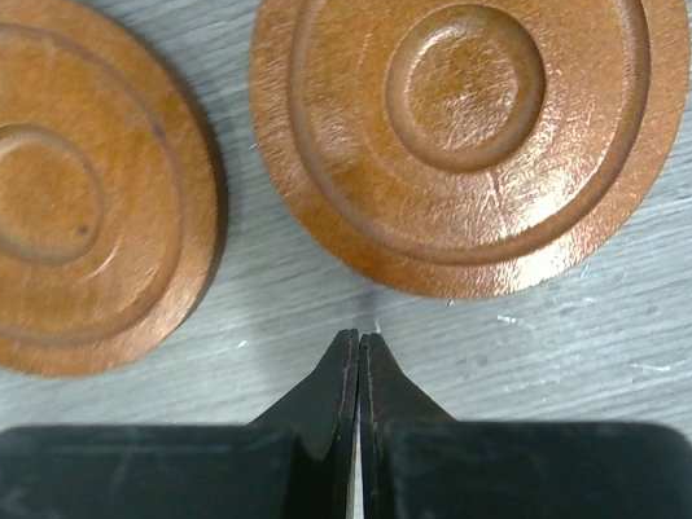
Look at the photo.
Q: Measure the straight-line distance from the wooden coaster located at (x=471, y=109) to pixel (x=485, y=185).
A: 0.8 in
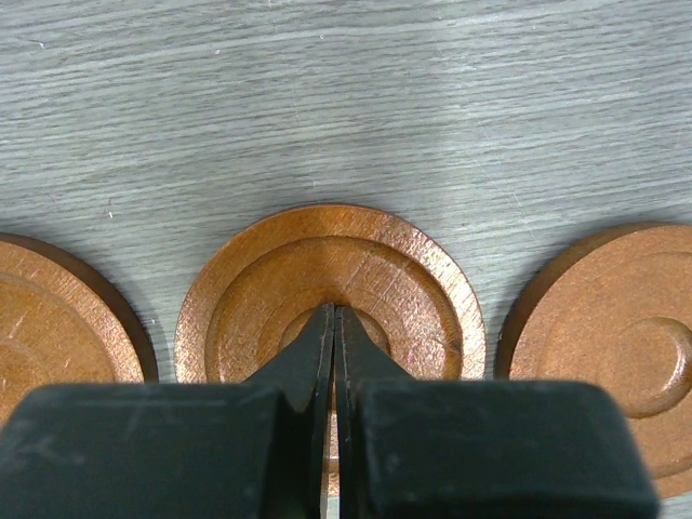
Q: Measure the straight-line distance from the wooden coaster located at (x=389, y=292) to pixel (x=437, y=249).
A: 0.9 in
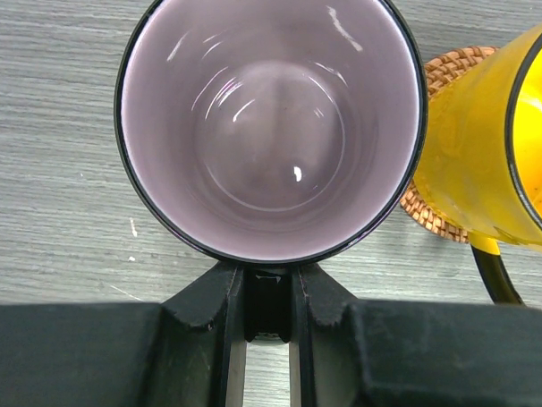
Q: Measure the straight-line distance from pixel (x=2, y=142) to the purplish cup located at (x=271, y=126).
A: 6.1 in
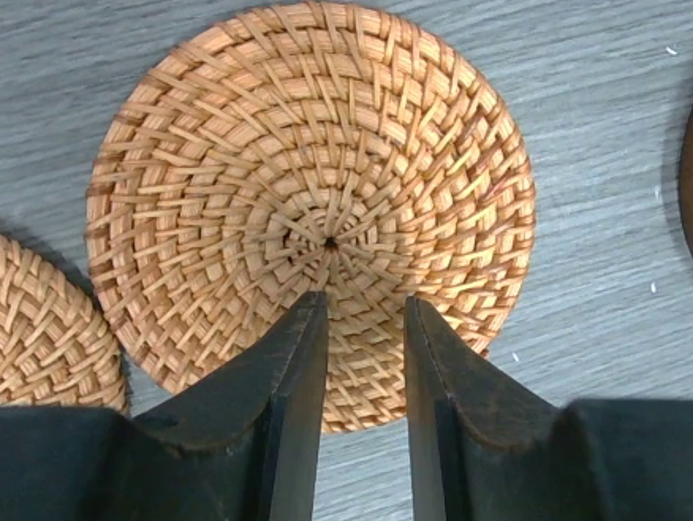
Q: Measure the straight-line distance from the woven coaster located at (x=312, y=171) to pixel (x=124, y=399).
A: 3.0 in
